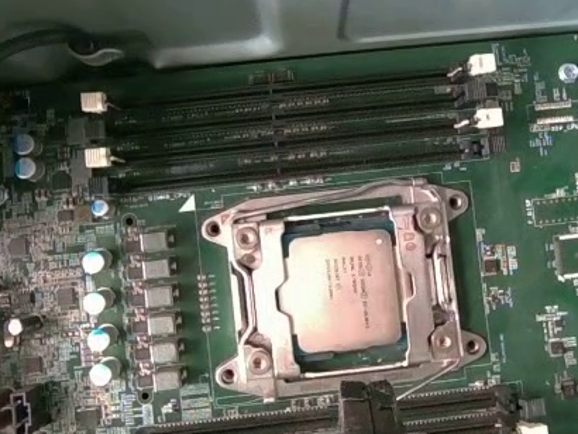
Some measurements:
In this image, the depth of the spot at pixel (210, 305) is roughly 22 cm.
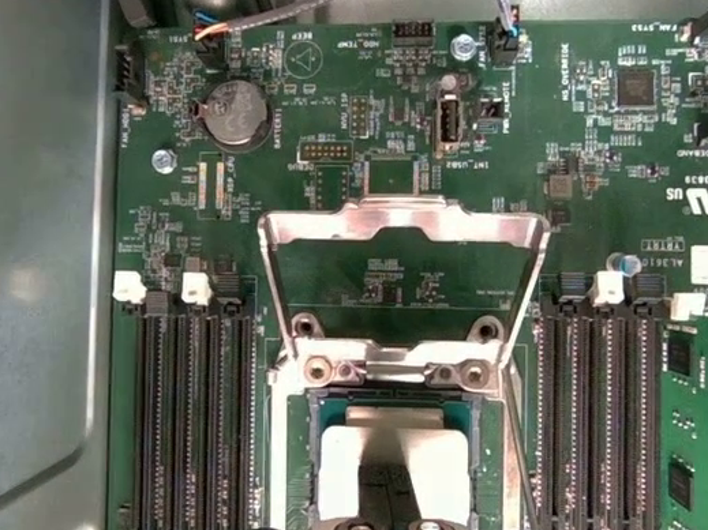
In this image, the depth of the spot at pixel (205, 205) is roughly 17 cm.
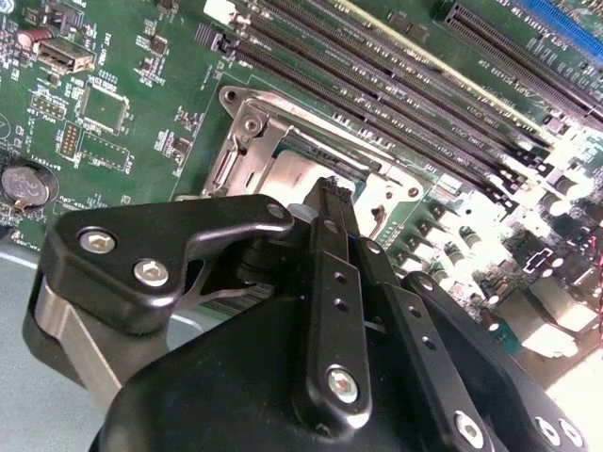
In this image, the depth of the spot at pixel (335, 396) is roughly 6 cm.
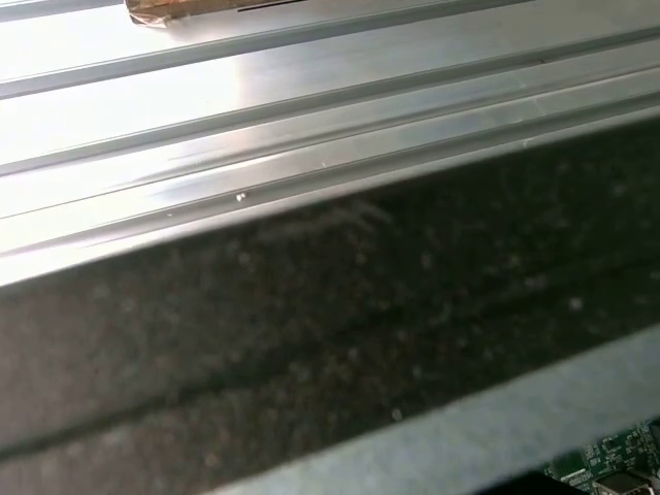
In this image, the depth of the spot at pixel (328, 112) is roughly 21 cm.
